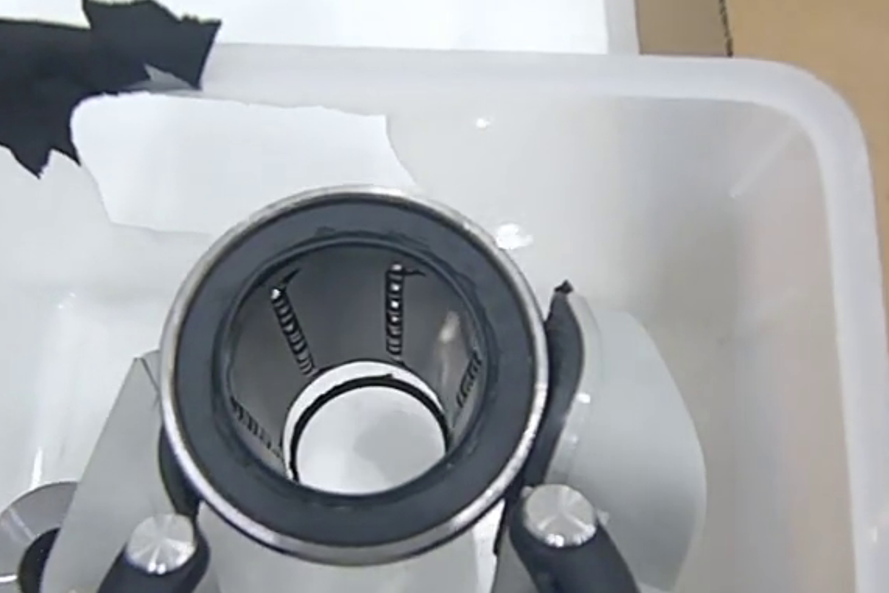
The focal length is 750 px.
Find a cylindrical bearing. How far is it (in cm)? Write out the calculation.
Location: (352, 508)
Edges: (162, 377), (550, 377)
Span in the image = 550 - 162 = 388 px
Real span ~ 5.3 cm
Distance from the camera = focal length * real span / span in the image = 750 * 5.3 / 388 = 10.2 cm
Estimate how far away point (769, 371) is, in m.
0.138
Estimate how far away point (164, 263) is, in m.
0.211
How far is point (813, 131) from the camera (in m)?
0.126
